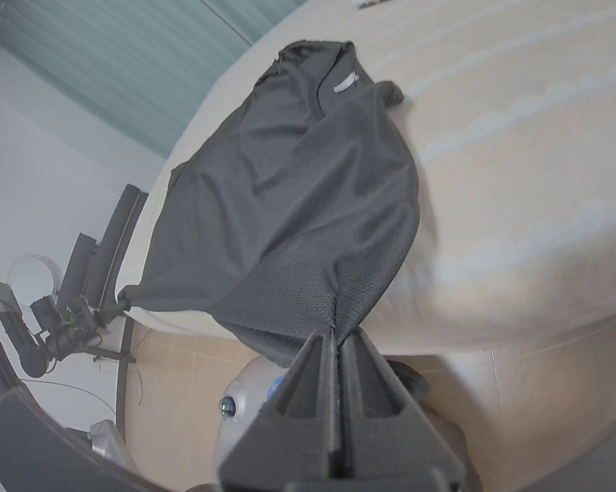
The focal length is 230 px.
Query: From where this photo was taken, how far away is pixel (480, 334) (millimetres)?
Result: 118
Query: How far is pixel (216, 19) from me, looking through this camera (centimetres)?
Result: 106.2
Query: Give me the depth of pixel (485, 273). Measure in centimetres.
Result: 9.7
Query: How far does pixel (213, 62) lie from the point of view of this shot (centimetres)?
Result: 137.0
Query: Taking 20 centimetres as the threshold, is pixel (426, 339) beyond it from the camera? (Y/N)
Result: N.
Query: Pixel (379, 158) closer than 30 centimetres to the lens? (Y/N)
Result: Y.
